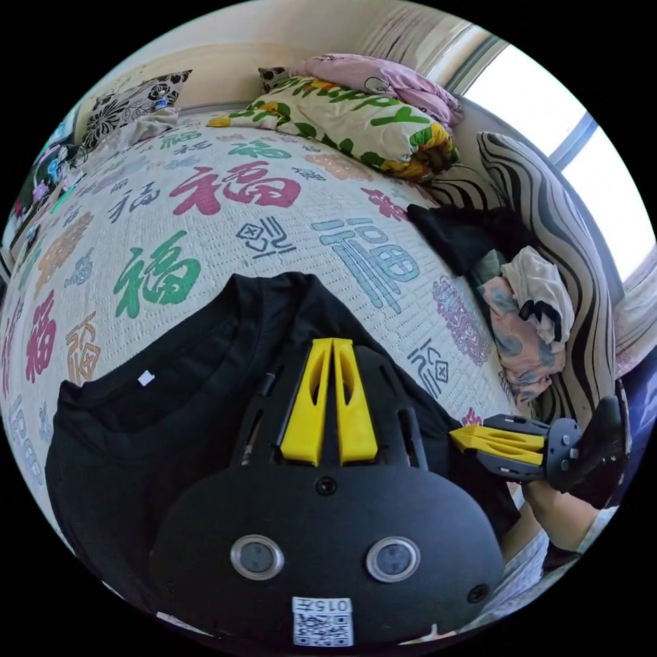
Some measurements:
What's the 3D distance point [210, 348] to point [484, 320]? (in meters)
0.432 m
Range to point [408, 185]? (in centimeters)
50.4 cm
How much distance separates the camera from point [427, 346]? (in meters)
0.217 m
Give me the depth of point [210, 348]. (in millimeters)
132 mm
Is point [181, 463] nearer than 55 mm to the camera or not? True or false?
false
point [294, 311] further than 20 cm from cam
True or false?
false
